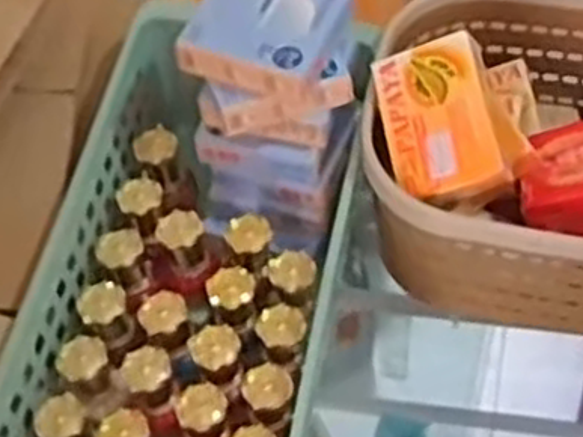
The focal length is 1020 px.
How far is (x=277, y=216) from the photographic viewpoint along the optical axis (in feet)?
1.798

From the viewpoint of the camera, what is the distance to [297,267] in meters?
0.498

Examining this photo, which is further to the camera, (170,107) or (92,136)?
(170,107)

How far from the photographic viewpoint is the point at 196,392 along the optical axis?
465 millimetres

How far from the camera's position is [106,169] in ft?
1.747

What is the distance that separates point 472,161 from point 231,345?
0.464 ft

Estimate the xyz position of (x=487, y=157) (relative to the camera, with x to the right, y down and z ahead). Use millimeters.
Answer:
(91, -28, 466)

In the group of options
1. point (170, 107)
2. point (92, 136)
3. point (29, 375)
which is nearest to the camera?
point (29, 375)

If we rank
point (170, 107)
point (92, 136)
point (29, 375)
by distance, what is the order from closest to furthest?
point (29, 375)
point (92, 136)
point (170, 107)

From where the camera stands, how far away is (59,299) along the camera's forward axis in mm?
493

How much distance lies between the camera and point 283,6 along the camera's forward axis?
1.612ft

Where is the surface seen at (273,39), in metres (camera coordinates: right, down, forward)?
(-0.008, -0.083, 0.481)

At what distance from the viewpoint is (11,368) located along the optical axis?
1.525 feet

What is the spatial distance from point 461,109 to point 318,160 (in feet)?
0.270

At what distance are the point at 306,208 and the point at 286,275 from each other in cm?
5.5

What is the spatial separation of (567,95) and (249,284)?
0.756ft

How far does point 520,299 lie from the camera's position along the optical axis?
510 mm

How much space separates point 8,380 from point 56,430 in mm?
31

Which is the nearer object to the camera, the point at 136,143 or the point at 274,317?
the point at 274,317

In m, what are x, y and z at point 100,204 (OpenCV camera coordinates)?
(-0.096, -0.007, 0.529)

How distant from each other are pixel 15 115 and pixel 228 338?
0.546 ft

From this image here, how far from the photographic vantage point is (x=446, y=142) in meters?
0.473
